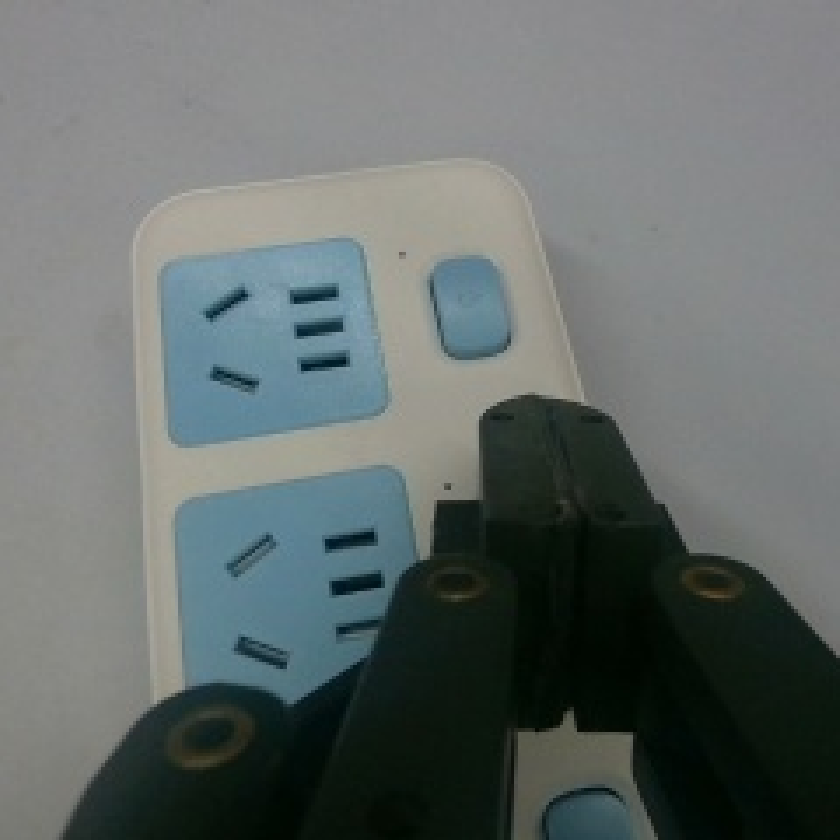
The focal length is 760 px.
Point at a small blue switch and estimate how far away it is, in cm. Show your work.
Pixel: (474, 320)
Opposite edges: (436, 314), (504, 302)
Apparent size = sqrt((504 - 436)^2 + (314 - 302)^2) = 69 px
Real size ≈ 1.2 cm
Distance from the camera = focal length * real size / apparent size = 760 * 1.2 / 69 = 13.2 cm
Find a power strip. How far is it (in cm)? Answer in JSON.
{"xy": [348, 320], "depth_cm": 12.7}
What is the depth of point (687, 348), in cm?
16.3
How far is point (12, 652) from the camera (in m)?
0.131
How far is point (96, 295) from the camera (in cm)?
15.8
